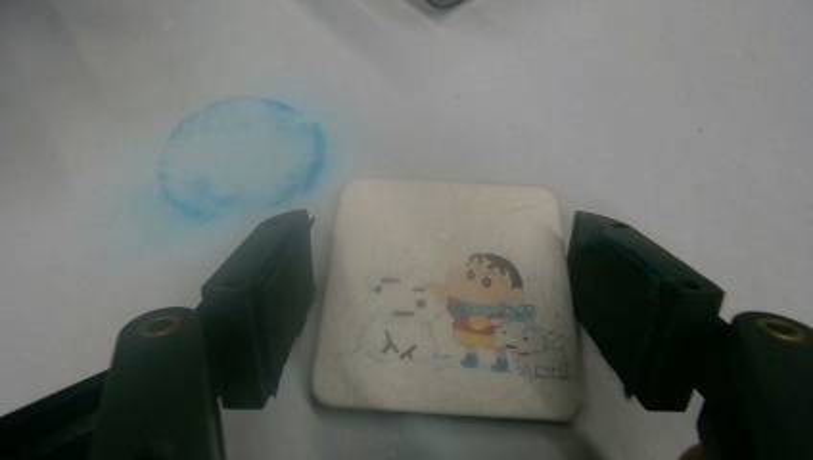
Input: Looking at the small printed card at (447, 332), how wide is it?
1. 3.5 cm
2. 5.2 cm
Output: 2. 5.2 cm
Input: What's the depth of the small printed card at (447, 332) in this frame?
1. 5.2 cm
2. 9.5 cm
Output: 2. 9.5 cm
